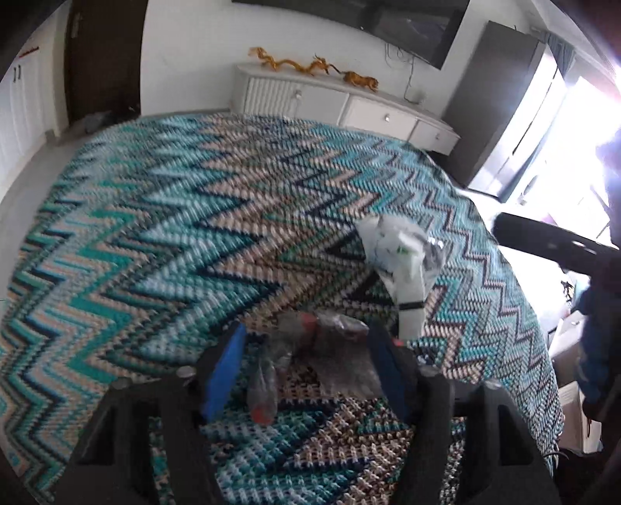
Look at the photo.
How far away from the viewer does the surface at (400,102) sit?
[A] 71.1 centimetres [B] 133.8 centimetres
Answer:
[B]
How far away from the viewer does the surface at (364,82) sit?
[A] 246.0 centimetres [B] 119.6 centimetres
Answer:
[B]
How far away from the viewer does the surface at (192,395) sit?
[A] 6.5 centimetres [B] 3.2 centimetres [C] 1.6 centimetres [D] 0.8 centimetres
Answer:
[A]
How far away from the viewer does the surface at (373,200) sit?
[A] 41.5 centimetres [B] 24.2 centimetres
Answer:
[B]
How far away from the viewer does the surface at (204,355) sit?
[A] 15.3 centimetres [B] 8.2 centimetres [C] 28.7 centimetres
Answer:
[B]
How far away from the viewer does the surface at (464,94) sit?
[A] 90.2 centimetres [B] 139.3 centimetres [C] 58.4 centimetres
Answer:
[B]
